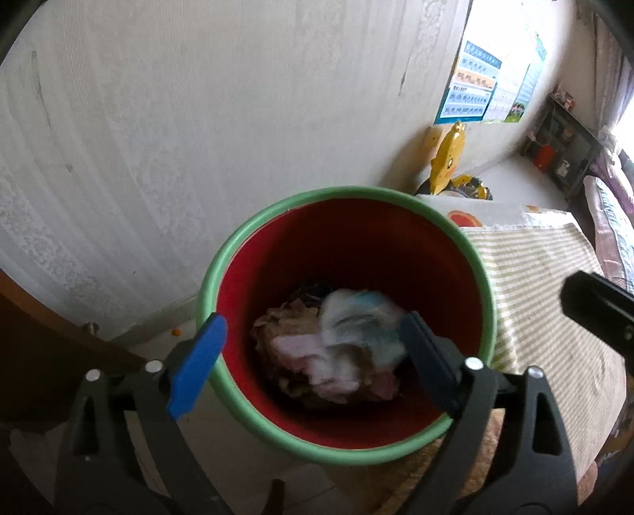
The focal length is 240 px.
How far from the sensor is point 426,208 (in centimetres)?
22.3

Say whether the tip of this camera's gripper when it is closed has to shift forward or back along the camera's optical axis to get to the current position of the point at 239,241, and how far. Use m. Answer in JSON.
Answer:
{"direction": "forward", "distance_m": 0.070}

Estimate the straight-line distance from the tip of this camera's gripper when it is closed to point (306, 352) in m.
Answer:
0.10

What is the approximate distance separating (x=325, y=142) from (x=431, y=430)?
0.46 m

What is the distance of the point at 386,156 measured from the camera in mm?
573

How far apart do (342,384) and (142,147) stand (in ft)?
1.21

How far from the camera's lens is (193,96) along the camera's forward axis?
0.24m

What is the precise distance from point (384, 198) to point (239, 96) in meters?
0.24

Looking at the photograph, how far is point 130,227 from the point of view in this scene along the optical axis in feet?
1.03

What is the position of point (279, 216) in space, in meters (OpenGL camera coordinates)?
(-0.035, 0.031, -0.231)

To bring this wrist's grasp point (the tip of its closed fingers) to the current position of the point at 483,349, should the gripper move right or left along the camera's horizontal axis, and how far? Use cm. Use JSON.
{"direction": "right", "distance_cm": 13.5}

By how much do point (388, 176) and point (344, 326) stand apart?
541 mm

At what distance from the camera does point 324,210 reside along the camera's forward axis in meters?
0.25

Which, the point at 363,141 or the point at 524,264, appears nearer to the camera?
the point at 524,264

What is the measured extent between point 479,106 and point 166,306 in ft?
3.83

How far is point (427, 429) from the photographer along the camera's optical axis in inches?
4.55

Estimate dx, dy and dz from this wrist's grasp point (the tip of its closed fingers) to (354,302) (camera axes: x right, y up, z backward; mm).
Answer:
(36, -16, -97)

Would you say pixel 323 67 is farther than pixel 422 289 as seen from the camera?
Yes

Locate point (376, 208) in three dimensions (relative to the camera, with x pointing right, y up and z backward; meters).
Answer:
(0.063, 0.043, -0.249)

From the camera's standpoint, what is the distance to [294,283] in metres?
0.32

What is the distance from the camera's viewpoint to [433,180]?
64.0cm

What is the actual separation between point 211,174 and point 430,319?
371 mm

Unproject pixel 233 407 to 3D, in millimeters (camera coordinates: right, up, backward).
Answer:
(-48, -93, -115)

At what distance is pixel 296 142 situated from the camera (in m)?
0.40

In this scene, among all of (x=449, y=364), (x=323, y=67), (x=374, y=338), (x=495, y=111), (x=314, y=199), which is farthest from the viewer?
(x=495, y=111)

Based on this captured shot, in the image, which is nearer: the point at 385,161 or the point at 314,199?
the point at 314,199

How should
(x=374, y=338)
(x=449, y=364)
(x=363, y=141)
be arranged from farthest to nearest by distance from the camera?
(x=363, y=141) > (x=374, y=338) > (x=449, y=364)
